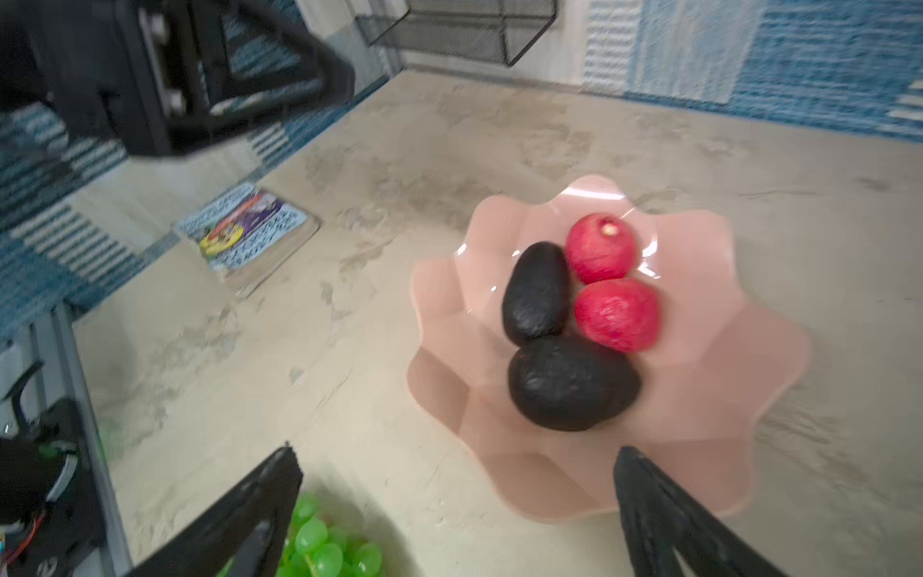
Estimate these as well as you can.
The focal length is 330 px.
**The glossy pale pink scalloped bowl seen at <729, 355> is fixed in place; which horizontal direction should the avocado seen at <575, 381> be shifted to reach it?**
right

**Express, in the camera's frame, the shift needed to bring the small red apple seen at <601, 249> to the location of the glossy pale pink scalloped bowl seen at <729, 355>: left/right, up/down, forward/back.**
right: 0.07 meters, down: 0.07 meters, back: 0.04 meters

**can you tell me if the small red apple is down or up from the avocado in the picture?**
up

